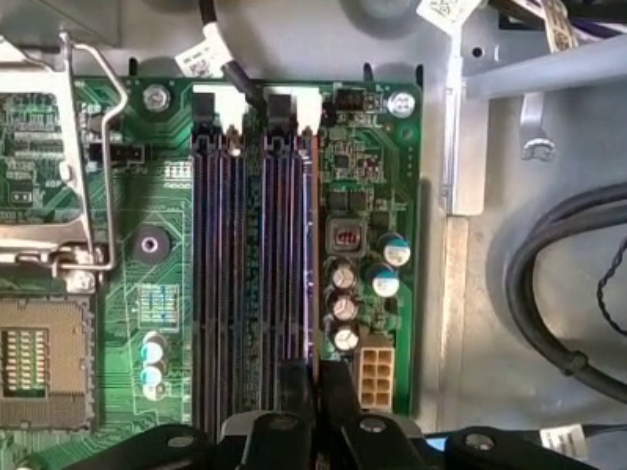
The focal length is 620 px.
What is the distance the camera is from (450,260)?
8.18 inches

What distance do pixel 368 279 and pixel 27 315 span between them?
0.103 metres

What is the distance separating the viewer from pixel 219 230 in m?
0.182

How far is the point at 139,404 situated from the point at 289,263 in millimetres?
66

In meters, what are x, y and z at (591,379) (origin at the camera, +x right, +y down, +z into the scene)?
(0.087, 0.045, 0.203)

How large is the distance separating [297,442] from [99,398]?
0.331 feet

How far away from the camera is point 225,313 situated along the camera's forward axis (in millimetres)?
185

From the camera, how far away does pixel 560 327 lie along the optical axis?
217 mm

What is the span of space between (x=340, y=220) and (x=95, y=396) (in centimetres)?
9.2

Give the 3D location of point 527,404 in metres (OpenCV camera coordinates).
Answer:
(0.072, 0.057, 0.221)

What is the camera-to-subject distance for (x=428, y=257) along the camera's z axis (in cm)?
20.4

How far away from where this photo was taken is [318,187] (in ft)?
0.587

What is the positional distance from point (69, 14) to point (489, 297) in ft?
0.510

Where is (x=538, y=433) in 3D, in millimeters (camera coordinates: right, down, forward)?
(73, 64, 213)

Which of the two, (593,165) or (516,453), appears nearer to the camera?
(516,453)

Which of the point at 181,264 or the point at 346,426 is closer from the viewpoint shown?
the point at 346,426

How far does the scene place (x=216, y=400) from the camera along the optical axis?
0.189 metres

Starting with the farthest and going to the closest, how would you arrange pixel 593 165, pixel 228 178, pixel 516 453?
pixel 593 165 → pixel 228 178 → pixel 516 453

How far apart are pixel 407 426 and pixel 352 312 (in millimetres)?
58

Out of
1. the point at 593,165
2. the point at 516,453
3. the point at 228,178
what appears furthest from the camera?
the point at 593,165

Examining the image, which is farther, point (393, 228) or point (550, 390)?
point (550, 390)

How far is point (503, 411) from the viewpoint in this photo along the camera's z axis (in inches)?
8.69

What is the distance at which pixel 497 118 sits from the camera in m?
0.204
